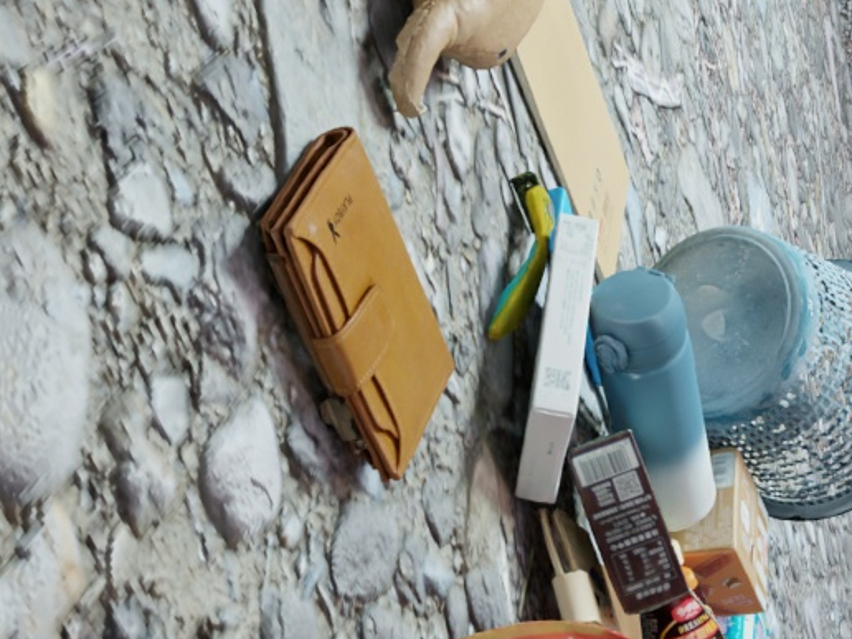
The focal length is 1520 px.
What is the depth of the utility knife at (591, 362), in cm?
103.7
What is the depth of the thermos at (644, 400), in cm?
101.3
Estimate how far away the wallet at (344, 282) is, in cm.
68.5
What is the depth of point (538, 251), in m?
0.89
